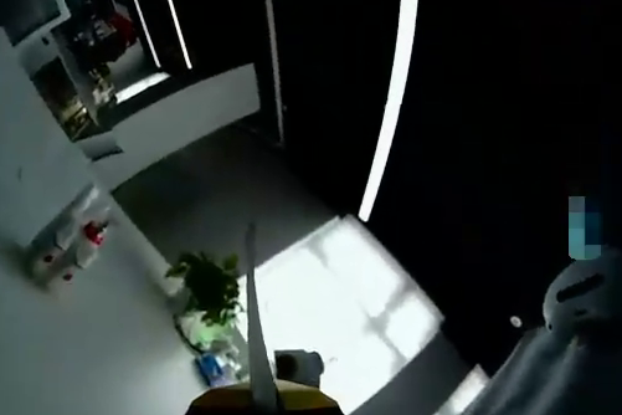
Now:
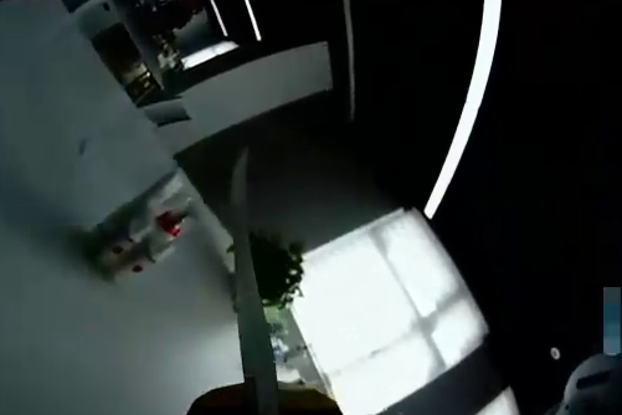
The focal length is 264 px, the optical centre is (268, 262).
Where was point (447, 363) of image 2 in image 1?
[407, 356]
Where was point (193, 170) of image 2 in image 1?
[127, 204]
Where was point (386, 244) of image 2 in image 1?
[326, 252]
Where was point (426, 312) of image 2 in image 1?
[377, 312]
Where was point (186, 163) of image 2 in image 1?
[121, 197]
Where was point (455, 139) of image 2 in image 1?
[380, 141]
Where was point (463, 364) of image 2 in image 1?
[424, 354]
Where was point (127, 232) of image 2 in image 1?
[55, 241]
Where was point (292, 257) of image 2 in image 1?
[227, 273]
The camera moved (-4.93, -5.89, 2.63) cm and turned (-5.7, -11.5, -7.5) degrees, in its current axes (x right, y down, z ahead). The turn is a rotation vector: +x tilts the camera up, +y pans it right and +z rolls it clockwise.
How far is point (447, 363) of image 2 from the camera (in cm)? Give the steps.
Same point in image 1: (407, 356)
Lens distortion: too large to triangulate
Estimated depth ≈ 200.9 cm
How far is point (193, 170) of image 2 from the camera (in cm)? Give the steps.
Same point in image 1: (127, 204)
Lens distortion: too large to triangulate
Estimated depth ≈ 335.5 cm
